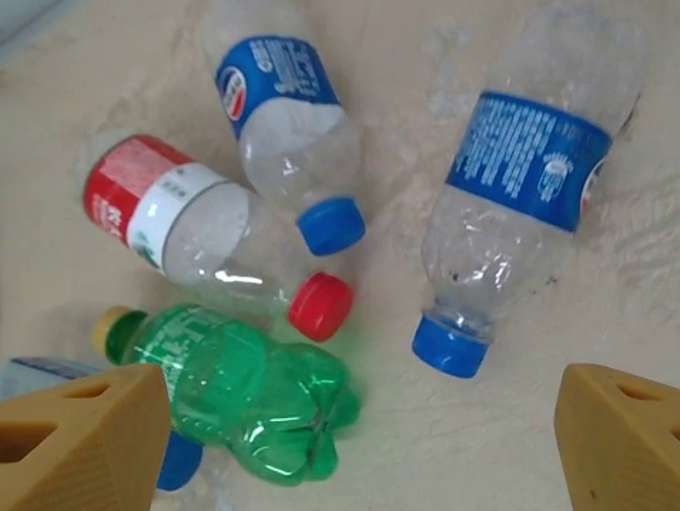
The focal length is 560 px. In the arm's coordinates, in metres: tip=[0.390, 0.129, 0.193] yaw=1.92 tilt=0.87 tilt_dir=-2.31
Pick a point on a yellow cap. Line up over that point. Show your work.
Yellow cap: pixel (103, 326)
Going straight down, the gripper lands at: (558, 364)
Offset right in the picture ≈ -0.238 m
Offset up in the picture ≈ 0.018 m
Picture right, in the arm's axes = (cos(yaw), sin(yaw)) = (cos(1.92), sin(1.92)) = (-0.342, 0.940)
Picture up, in the arm's axes = (-sin(yaw), cos(yaw)) = (-0.940, -0.342)
Move = offset right · picture right + offset up · picture up = -0.238 · (-0.342, 0.940) + 0.018 · (-0.940, -0.342) = (0.064, -0.230) m
Goal = tip + move = (0.390, 0.129) + (0.064, -0.230) = (0.454, -0.101) m
Distance to move = √(0.064² + (-0.230)²) = 0.239 m
Lined up before moving (within 0.02 m)? 0.239 ≥ 0.02, so no
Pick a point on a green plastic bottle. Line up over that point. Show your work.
Green plastic bottle: pixel (253, 394)
Going straight down, the gripper lands at: (558, 364)
Offset right in the picture ≈ -0.124 m
Offset up in the picture ≈ -0.014 m
Picture right, in the arm's axes = (cos(yaw), sin(yaw)) = (cos(1.92), sin(1.92)) = (-0.342, 0.940)
Picture up, in the arm's axes = (-sin(yaw), cos(yaw)) = (-0.940, -0.342)
Move = offset right · picture right + offset up · picture up = -0.124 · (-0.342, 0.940) + (-0.014) · (-0.940, -0.342) = (0.056, -0.112) m
Goal = tip + move = (0.390, 0.129) + (0.056, -0.112) = (0.446, 0.017) m
Distance to move = √(0.056² + (-0.112)²) = 0.125 m
Lined up before moving (within 0.02 m)? 0.125 ≥ 0.02, so no
